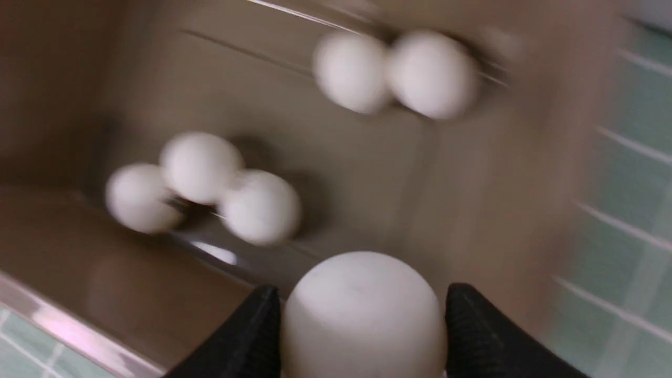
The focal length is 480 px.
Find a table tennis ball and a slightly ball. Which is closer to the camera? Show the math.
Table tennis ball: at (363, 326), depth ≈ 8.9 cm
Slightly ball: at (138, 196), depth ≈ 26.8 cm
Compare the depths: 8.9 < 26.8
Answer: table tennis ball
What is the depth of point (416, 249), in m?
0.267
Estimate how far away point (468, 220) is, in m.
0.260
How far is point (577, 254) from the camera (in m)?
0.250
